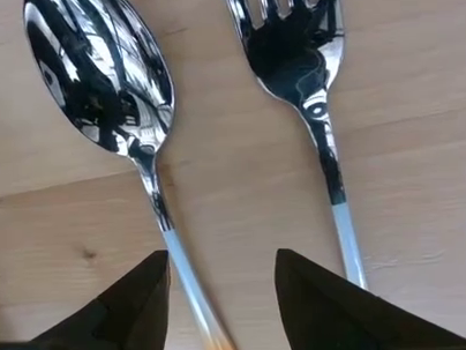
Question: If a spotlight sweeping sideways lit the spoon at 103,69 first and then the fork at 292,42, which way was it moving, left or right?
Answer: right

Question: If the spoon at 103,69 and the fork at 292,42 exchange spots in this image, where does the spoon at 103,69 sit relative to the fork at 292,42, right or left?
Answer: right

